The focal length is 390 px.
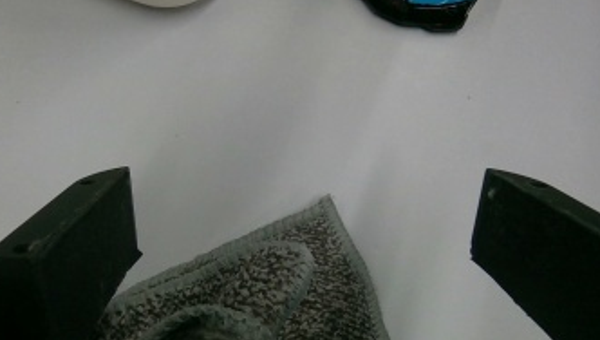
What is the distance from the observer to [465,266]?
15.9cm

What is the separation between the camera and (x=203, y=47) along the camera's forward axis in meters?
0.188

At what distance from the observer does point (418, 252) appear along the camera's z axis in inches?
6.27

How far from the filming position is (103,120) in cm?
16.8

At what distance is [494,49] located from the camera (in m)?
0.205

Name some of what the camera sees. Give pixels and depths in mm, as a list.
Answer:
- cloth (275, 302): 103 mm

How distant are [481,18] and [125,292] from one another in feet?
0.704

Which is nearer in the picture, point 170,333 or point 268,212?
point 170,333

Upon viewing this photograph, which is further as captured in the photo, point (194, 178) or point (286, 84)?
point (286, 84)

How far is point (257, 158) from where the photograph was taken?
0.168m

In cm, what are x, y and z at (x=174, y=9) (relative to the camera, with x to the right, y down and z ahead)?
(-6.5, -8.3, 19.6)

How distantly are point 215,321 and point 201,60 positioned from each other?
0.430ft

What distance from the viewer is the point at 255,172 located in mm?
165

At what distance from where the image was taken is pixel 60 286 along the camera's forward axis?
0.062 metres

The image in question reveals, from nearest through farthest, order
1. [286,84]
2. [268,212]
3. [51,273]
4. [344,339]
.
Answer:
[51,273], [344,339], [268,212], [286,84]

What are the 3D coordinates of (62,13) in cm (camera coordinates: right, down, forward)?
(-12.1, -8.0, 18.8)

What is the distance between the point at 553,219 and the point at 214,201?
0.379 feet

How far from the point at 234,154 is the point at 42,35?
0.382ft
